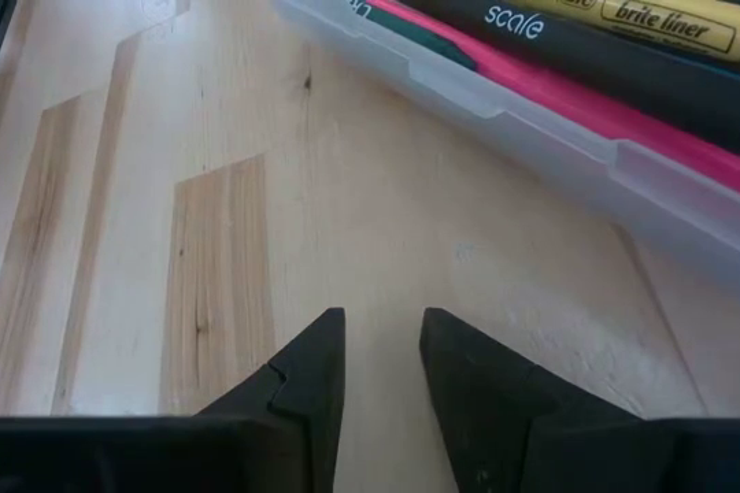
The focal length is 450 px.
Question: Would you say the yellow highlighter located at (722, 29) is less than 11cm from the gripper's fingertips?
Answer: yes

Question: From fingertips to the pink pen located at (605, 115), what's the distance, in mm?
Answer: Around 64mm, I'd say.

